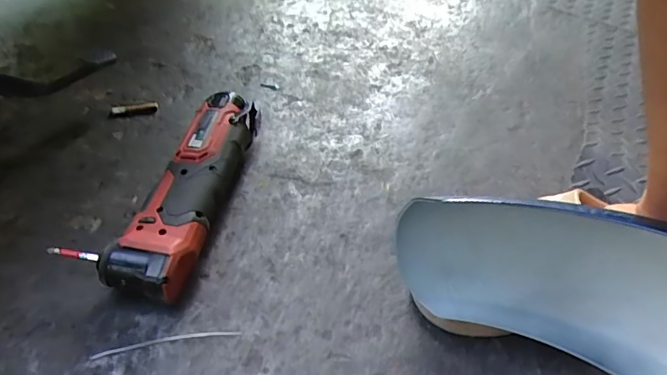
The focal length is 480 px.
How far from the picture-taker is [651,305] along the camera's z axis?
30.6cm

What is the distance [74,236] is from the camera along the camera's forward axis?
1.414ft

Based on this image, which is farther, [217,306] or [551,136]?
[551,136]

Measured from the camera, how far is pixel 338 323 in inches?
15.56

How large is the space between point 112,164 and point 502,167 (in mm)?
417

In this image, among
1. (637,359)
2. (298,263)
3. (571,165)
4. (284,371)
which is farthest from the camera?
(571,165)

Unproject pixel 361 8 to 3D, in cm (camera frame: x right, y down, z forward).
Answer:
(4.3, -27.8, 73.8)

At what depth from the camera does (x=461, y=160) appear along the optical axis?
0.53 metres

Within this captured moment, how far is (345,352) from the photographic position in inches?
14.91

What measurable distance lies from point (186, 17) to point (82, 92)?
0.19 metres

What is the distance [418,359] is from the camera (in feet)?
1.24

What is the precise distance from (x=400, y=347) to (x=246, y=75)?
15.16 inches

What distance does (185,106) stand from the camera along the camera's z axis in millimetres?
557

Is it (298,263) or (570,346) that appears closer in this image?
(570,346)

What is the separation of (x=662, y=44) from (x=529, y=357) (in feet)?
0.85

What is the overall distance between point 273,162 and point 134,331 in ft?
0.69

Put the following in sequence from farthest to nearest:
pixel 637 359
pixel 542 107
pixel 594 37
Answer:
pixel 594 37, pixel 542 107, pixel 637 359

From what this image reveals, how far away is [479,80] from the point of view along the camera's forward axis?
63.7 cm

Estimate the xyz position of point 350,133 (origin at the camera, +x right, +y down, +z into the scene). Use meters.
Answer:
(0.020, -0.062, 0.541)

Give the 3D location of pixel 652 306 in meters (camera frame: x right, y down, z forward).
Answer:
(0.208, 0.077, 0.305)

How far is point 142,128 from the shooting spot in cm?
53.0

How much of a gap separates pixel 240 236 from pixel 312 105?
200mm

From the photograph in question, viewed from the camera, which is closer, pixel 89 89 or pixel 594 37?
pixel 89 89
